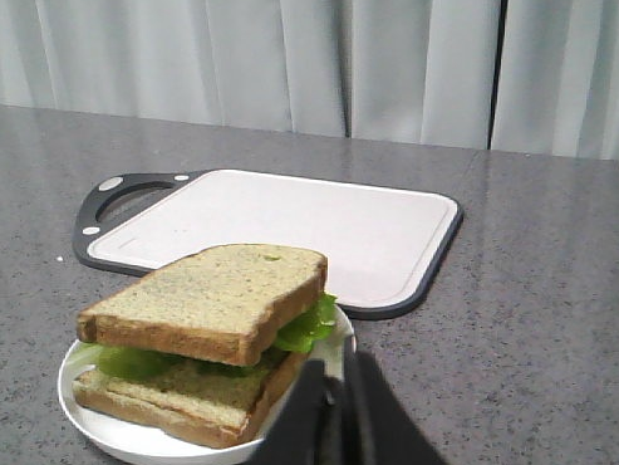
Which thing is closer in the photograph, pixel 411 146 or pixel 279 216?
pixel 279 216

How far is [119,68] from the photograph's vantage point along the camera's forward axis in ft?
3.225

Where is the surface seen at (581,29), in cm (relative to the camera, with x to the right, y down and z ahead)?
(31.5, -23.4, 71.3)

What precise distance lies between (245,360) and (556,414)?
0.189 m

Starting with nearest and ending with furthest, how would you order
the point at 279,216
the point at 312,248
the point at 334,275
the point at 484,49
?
1. the point at 334,275
2. the point at 312,248
3. the point at 279,216
4. the point at 484,49

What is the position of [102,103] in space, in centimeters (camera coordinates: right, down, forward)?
(-33.7, -20.9, 102.3)

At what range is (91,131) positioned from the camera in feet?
3.095

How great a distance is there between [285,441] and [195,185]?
638 millimetres

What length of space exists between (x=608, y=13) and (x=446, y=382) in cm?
52.3

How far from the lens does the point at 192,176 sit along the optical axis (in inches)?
28.81

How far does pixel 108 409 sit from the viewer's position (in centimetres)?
36.8

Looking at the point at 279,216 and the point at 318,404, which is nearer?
the point at 318,404

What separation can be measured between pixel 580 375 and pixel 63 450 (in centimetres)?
31.6

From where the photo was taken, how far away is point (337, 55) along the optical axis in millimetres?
839

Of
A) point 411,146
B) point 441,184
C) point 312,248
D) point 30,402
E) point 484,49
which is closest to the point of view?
point 30,402

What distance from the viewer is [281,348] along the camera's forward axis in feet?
1.192

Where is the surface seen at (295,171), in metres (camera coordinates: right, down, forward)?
(-0.017, -0.074, 0.755)

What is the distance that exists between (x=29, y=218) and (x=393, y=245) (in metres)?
0.382

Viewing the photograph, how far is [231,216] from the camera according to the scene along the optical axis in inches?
24.61

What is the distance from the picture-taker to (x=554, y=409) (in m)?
0.366

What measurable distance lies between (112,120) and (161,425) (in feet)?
2.437

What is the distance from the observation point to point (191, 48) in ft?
2.985

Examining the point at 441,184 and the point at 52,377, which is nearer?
the point at 52,377
